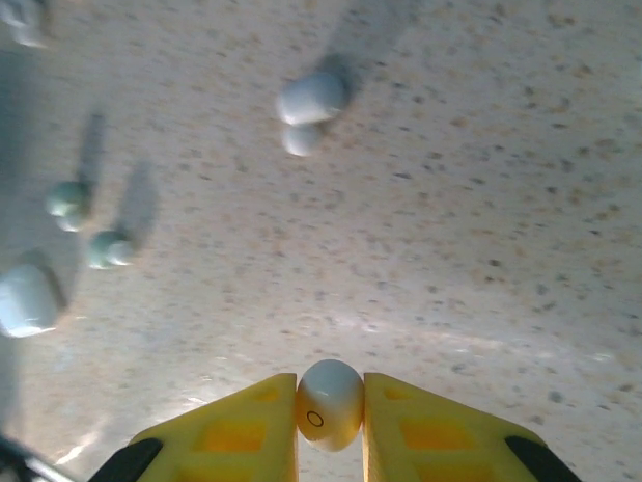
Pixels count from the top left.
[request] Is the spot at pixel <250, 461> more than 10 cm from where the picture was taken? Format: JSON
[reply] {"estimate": false}
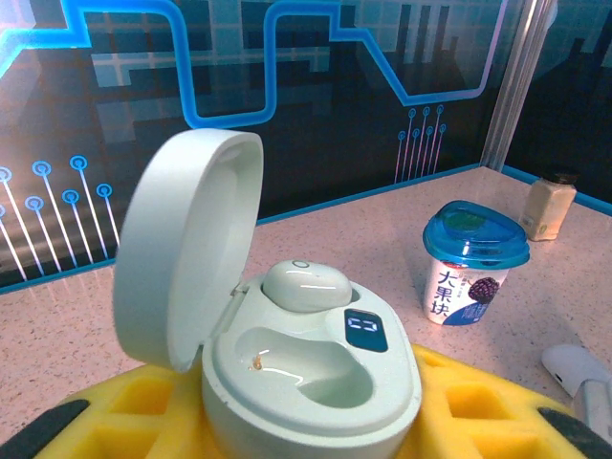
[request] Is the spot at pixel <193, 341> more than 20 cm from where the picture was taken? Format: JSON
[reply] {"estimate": false}
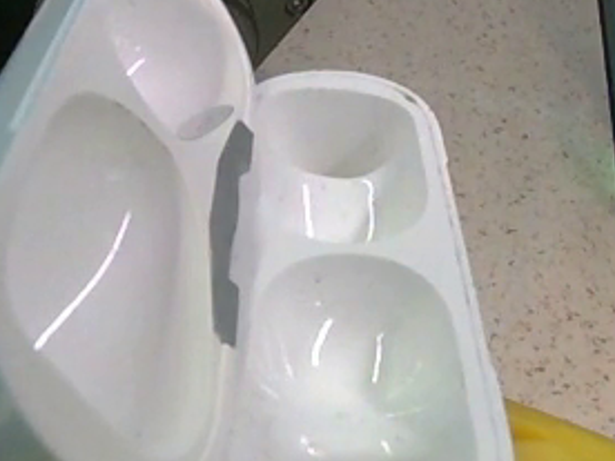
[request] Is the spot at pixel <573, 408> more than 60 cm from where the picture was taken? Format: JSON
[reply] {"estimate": false}
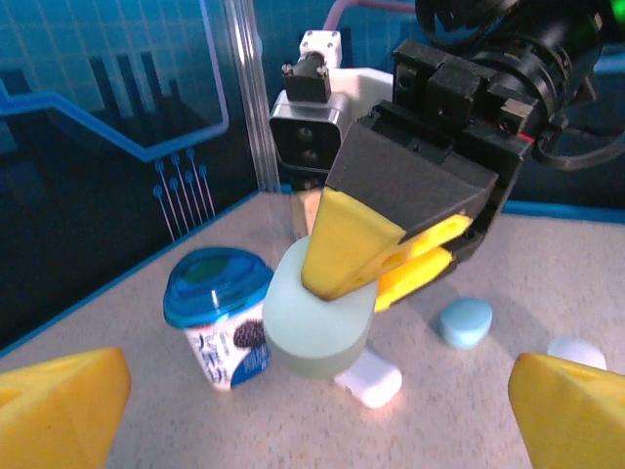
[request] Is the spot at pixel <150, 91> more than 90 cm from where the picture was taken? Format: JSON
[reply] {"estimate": false}
